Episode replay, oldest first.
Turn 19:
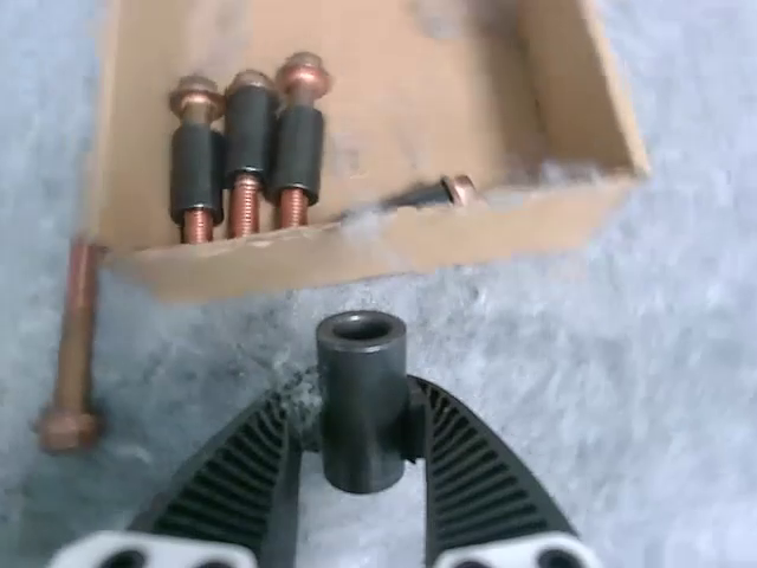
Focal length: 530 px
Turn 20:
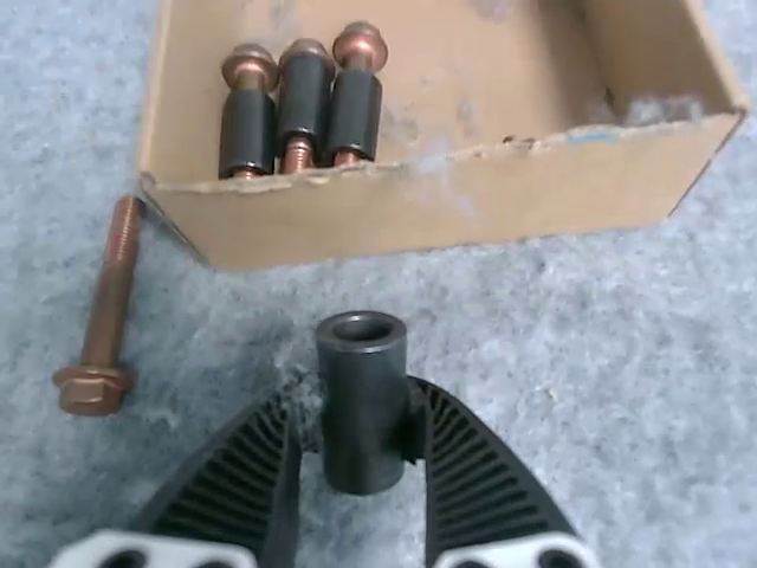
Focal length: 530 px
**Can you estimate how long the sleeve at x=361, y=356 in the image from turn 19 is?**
approximately 3.9 centimeters

